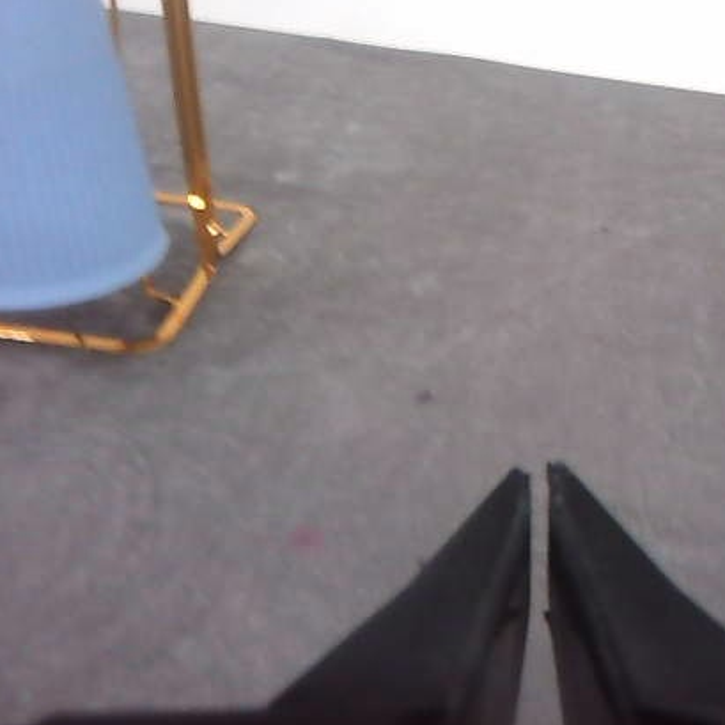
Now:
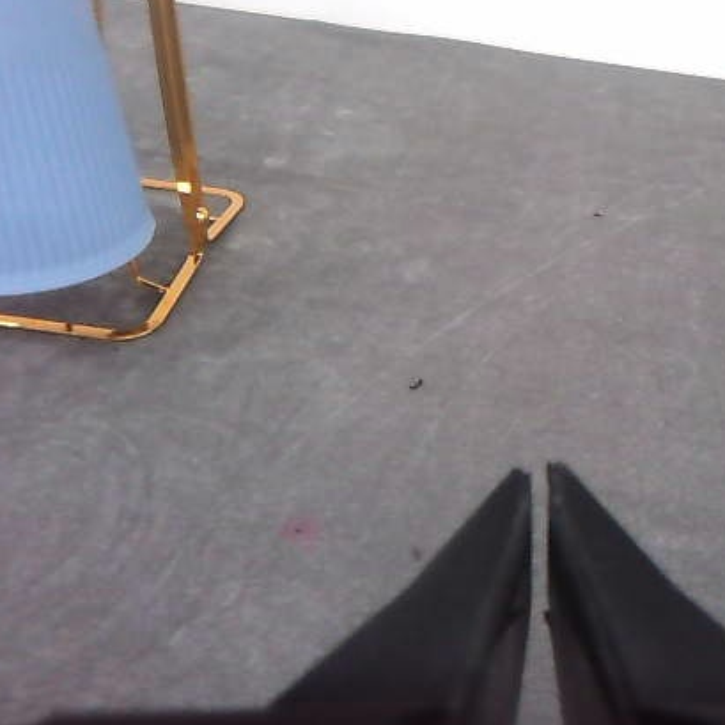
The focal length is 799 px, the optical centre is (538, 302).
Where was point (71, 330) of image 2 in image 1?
[83, 343]
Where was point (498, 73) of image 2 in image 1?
[507, 90]
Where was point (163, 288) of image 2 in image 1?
[174, 301]
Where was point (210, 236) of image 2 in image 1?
[221, 251]
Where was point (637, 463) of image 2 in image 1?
[641, 476]
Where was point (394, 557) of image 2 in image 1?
[399, 568]
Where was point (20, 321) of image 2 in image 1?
[32, 335]
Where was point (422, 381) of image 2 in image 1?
[430, 395]
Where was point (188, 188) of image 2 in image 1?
[201, 204]
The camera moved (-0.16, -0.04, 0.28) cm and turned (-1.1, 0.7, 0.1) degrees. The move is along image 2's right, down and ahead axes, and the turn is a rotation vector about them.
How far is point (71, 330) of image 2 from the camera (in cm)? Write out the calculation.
In image 1: (83, 343)
Lens distortion: small
With the camera's turn undone = (83, 343) rotated by (1.1, -0.7, -0.1) degrees = (70, 329)
Shift in x = 70 - 71 = -1 px, too small to triangulate
Depth by eye ~ 31.3 cm
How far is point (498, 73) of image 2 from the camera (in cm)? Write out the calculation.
In image 1: (507, 90)
Lens distortion: small
With the camera's turn undone = (507, 90) rotated by (1.1, -0.7, -0.1) degrees = (497, 73)
Shift in x = 497 - 498 = -1 px, too small to triangulate
Depth by eye ~ 64.0 cm
